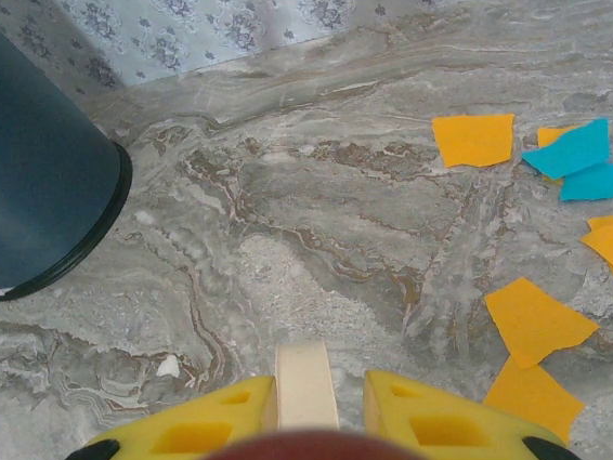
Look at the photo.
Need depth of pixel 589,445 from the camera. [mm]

218mm

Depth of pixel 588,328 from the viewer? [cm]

24.8cm

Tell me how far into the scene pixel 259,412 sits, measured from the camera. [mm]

73mm

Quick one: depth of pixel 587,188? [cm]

29.5cm

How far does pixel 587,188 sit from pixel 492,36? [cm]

20.7cm

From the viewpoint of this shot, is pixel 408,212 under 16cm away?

No

